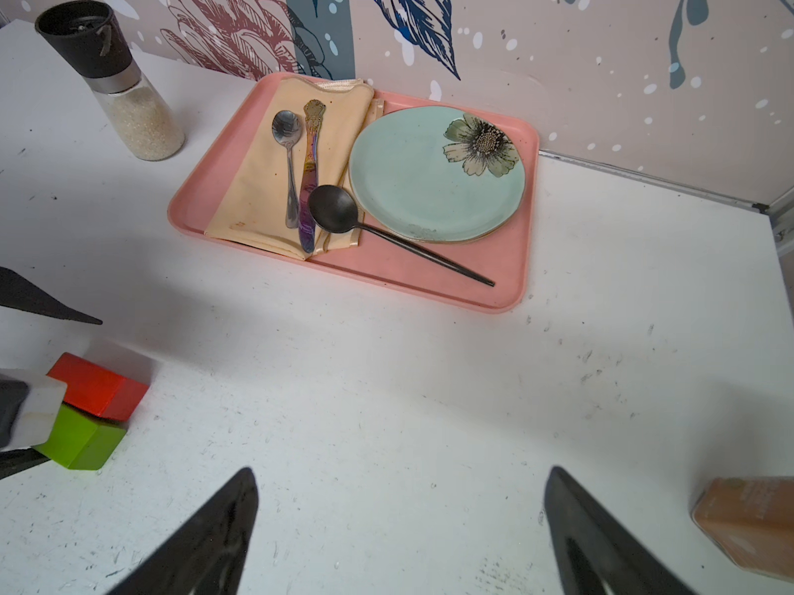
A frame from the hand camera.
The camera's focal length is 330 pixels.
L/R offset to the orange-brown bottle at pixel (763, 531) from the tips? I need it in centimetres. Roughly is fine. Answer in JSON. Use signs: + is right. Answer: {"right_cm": 22}
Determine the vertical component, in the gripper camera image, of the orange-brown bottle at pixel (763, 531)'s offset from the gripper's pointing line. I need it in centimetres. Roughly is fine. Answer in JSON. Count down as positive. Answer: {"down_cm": 13}
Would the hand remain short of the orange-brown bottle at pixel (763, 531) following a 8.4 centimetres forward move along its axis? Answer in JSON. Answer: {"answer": false}
